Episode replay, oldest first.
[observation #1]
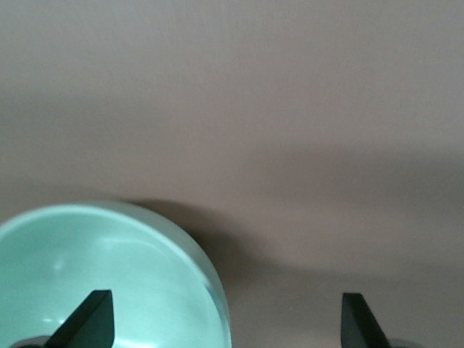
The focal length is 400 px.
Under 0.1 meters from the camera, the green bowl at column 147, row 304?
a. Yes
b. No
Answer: b.
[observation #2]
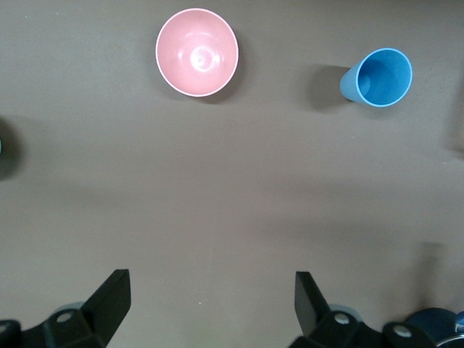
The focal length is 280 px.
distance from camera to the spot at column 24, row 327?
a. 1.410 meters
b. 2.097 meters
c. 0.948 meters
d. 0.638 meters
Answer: d.
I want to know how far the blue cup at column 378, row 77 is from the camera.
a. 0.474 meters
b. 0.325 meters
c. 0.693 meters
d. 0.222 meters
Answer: a.
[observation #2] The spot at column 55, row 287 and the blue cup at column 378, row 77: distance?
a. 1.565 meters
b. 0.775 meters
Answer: b.
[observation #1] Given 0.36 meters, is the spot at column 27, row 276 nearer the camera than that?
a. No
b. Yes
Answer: b.
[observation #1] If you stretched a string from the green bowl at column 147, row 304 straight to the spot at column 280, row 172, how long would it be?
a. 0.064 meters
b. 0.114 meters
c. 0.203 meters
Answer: b.
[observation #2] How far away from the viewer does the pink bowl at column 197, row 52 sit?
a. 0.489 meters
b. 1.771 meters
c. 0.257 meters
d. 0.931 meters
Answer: a.
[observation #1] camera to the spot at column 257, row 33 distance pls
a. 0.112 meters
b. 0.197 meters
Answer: b.
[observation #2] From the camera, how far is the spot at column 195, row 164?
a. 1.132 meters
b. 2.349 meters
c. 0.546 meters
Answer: c.
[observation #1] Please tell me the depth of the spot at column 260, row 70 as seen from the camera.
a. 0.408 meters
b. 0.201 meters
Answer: b.
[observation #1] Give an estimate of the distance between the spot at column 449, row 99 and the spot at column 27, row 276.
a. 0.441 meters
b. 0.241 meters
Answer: b.
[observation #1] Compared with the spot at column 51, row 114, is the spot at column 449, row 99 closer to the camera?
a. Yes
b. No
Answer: a.
